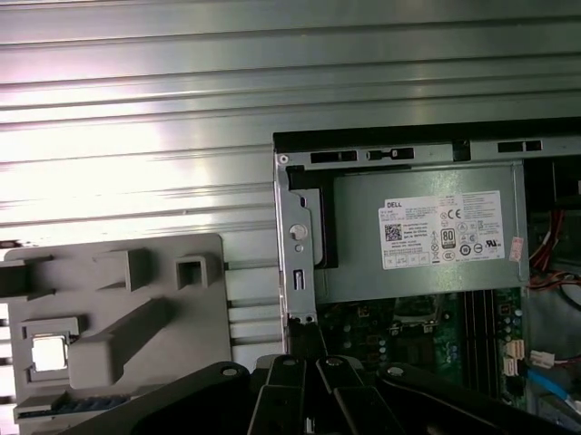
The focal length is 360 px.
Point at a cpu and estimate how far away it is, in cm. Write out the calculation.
Position in the image: (50, 353)
Opposite edges: (49, 335), (49, 371)
Span in the image = 371 - 335 = 36 px
Physical span ≈ 3.5 cm
Distance = focal length * physical span / span in the image = 360 * 3.5 / 36 = 35.0 cm
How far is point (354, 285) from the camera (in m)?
0.218
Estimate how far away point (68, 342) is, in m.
0.350
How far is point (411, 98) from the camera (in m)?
0.375
